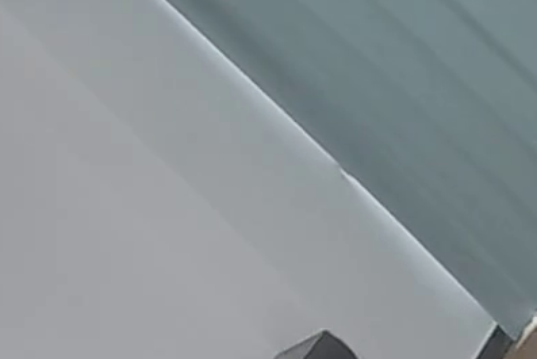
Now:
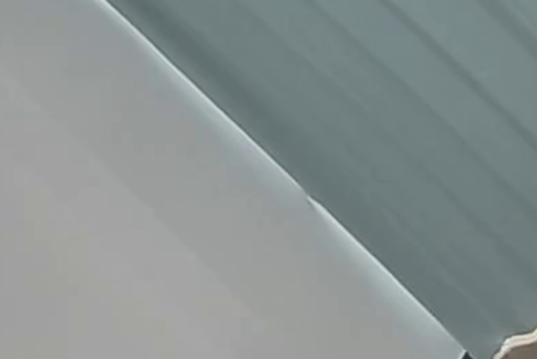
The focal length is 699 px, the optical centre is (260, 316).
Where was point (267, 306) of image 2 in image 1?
[301, 277]
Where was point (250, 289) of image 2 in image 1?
[284, 260]
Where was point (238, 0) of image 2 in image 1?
out of view
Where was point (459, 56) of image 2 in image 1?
[492, 29]
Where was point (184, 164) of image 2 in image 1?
[219, 137]
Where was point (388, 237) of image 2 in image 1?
[421, 209]
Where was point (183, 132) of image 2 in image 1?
[217, 105]
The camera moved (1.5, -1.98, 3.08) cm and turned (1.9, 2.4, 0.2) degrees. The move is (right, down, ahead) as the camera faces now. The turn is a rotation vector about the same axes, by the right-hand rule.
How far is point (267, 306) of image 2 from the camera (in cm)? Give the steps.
Match in image 1: (301, 277)
Lens distortion: small
Without the rotation = (301, 277) rotated by (-1.9, -2.4, -0.2) degrees = (272, 300)
Parallax in y = 300 − 306 = -6 px, too small to triangulate
Depth by eye ≈ 213.9 cm
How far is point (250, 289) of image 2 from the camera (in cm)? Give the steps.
Match in image 1: (284, 260)
Lens distortion: small
Without the rotation = (284, 260) rotated by (-1.9, -2.4, -0.2) degrees = (255, 283)
Parallax in y = 283 − 289 = -6 px, too small to triangulate
Depth by eye ≈ 213.0 cm
